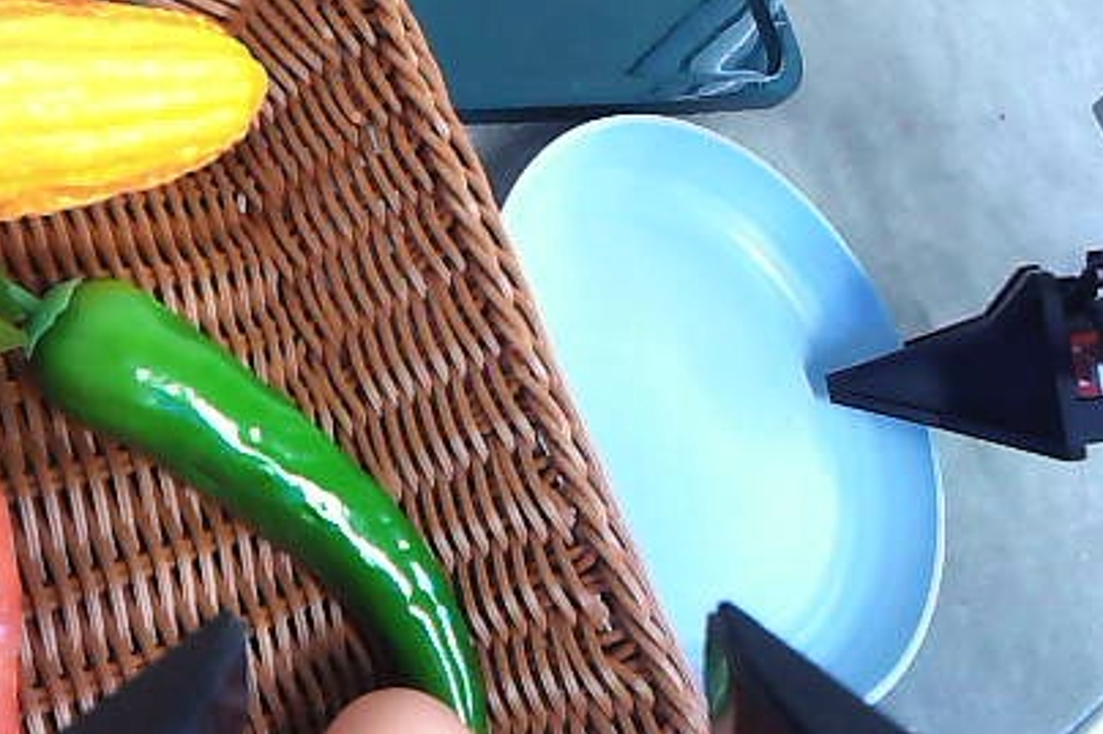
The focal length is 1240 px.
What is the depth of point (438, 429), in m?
0.313
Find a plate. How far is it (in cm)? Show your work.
Position in the image: (705, 301)
Edge pixels: (631, 117), (877, 698)
Size in pixels = sqrt((877 - 631)^2 + (698 - 117)^2) = 631 px
True size: about 20.5 cm
Depth = focal length * true size / size in pixels = 1240 * 20.5 / 631 = 40.3 cm
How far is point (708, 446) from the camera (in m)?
0.421
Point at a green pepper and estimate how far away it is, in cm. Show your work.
Position in the image: (121, 358)
Edge pixels: (44, 300), (470, 636)
Size in pixels = sqrt((470 - 44)^2 + (636 - 300)^2) = 543 px
True size: about 12.2 cm
Depth = focal length * true size / size in pixels = 1240 * 12.2 / 543 = 27.9 cm
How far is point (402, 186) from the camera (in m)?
0.313
